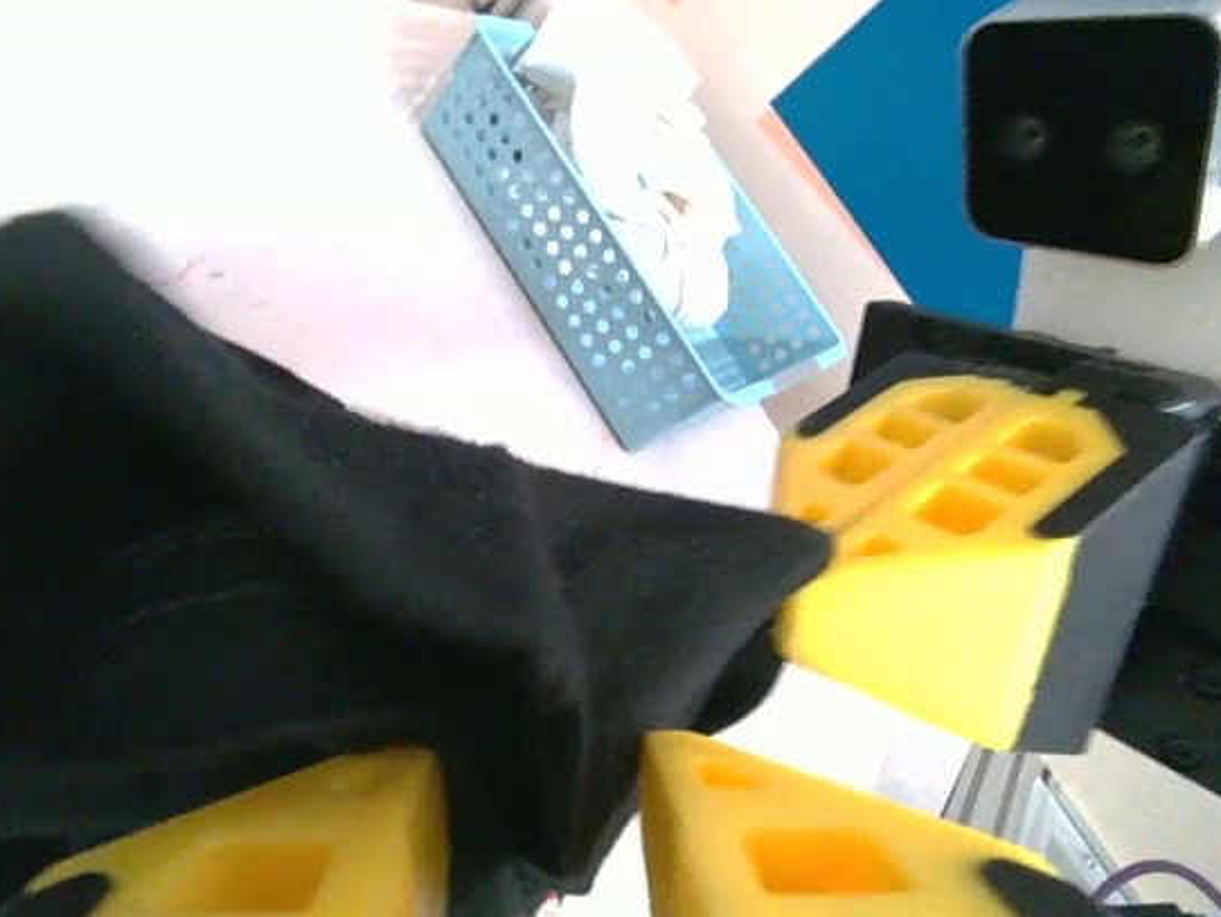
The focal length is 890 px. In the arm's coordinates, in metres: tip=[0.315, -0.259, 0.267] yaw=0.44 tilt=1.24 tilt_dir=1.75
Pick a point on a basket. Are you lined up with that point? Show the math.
Basket: at (656, 375)
Spot straight below the gripper: (545, 776)
Gap right in the picture: about 0.225 m
Gap up in the picture: about 0.340 m
Picture right, in the arm's axes = (cos(yaw), sin(yaw)) = (cos(0.44), sin(0.44)) = (0.905, 0.426)
Picture up, in the arm's axes = (-sin(yaw), cos(yaw)) = (-0.426, 0.905)
Move = gap right * picture right + gap up * picture up = 0.225 * (0.905, 0.426) + 0.340 * (-0.426, 0.905) = (0.059, 0.404) m
Goal = tip + move = (0.315, -0.259) + (0.059, 0.404) = (0.374, 0.145) m
Length of the move = sqrt(0.059^2 + 0.404^2) = 0.408 m
Lined up (within 0.02 m)? 0.408 >= 0.02, so no
